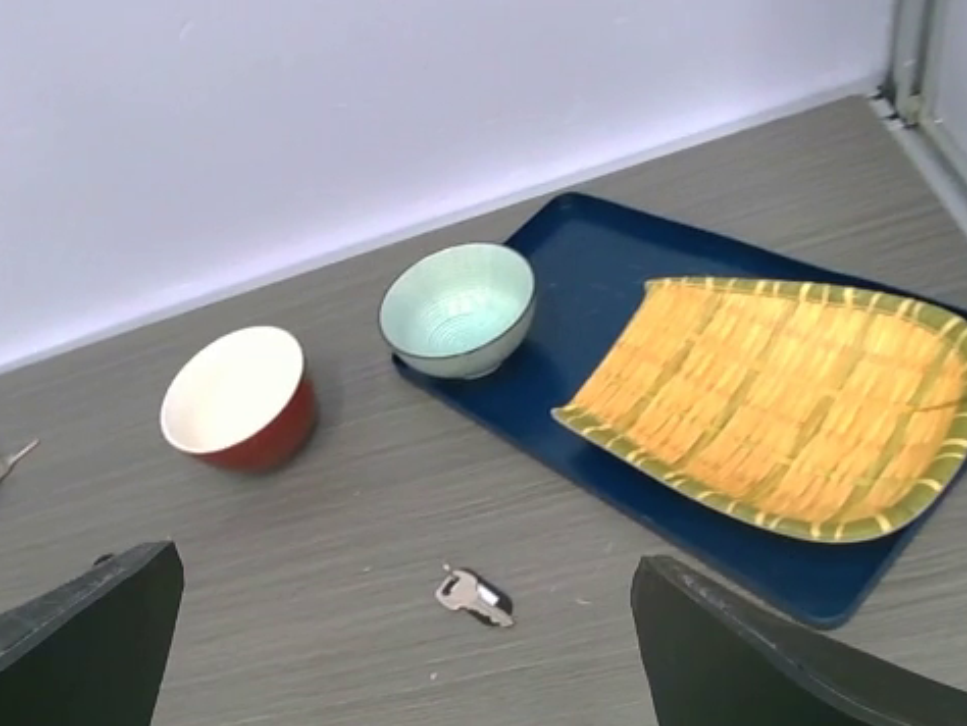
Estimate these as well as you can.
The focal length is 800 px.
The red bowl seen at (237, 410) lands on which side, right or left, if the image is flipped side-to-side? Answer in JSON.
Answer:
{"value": "right"}
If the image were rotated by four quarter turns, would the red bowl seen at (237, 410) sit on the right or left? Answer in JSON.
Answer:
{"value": "left"}
